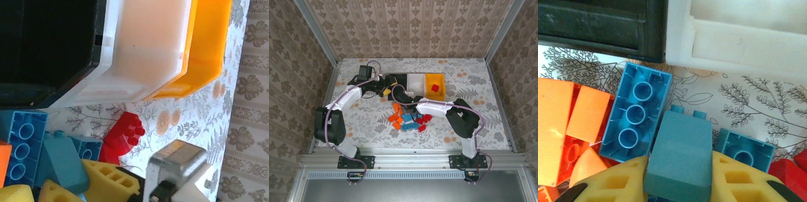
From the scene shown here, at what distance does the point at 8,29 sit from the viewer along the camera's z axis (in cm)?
21.9

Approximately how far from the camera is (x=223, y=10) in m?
0.37

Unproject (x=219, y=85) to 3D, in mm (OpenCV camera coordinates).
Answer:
(185, -34, 622)

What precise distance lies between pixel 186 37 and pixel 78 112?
0.13 meters

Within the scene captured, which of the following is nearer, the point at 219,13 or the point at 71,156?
the point at 71,156

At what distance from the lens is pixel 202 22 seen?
0.39 m

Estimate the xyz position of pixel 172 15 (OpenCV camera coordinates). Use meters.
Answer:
(0.038, -0.085, 0.285)

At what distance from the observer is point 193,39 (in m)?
0.40

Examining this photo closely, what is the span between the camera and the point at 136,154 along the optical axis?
15.93 inches

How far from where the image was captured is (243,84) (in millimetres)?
756

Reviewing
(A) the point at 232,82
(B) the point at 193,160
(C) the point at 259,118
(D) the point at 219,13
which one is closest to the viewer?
(B) the point at 193,160

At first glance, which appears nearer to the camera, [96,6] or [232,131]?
[96,6]

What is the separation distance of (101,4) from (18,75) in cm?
8.9

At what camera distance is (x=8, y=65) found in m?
0.22

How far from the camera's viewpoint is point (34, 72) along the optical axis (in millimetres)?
220

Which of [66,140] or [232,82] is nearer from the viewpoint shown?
[66,140]

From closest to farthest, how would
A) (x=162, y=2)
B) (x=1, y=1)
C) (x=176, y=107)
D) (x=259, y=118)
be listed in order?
(x=1, y=1), (x=162, y=2), (x=176, y=107), (x=259, y=118)

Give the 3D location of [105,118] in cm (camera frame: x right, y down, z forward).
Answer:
(-3.3, 2.0, 33.5)

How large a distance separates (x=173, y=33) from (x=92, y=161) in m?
0.14

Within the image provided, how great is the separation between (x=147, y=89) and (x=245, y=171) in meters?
0.57

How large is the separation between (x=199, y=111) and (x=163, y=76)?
0.28 m

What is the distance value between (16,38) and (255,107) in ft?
2.17

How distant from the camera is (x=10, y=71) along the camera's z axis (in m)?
0.23
